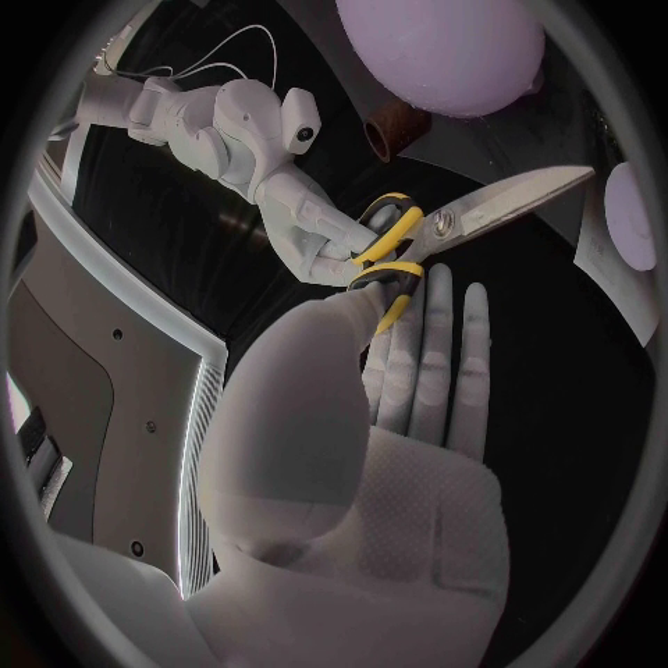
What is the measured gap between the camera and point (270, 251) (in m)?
1.149

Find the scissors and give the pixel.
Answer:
(472,212)
